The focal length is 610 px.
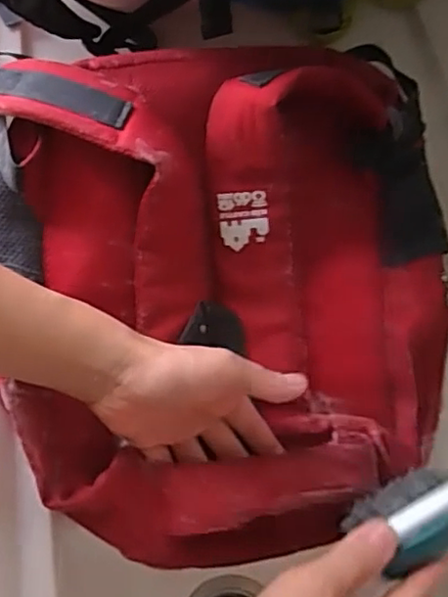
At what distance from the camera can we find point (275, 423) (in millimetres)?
487

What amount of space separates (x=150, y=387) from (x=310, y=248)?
16.4cm

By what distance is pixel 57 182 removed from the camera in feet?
1.36

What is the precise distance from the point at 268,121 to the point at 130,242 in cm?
12.8

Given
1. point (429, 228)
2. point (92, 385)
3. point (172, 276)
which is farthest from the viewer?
point (429, 228)

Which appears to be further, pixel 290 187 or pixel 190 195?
pixel 290 187

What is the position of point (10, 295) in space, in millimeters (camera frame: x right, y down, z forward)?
(-126, -2, 348)

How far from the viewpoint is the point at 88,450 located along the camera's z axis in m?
0.44

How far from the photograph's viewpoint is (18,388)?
40.7 cm

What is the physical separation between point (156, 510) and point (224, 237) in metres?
0.19

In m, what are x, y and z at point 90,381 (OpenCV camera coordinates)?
(-0.084, 0.049, 0.384)

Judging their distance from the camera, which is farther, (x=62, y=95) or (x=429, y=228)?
(x=429, y=228)

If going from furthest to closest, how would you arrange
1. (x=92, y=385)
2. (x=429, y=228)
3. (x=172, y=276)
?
(x=429, y=228), (x=172, y=276), (x=92, y=385)

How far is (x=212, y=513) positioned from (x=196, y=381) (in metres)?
0.10

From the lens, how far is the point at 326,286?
47.6 centimetres

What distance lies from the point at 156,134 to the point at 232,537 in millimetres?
273

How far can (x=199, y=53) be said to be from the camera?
432mm

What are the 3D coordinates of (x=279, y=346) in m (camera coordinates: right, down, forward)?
(0.037, 0.031, 0.479)

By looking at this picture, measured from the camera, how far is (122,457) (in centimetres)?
43.1

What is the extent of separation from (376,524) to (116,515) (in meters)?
0.16

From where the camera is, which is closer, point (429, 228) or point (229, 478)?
point (229, 478)

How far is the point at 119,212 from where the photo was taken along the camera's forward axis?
0.43 metres

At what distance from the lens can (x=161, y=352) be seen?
0.39m
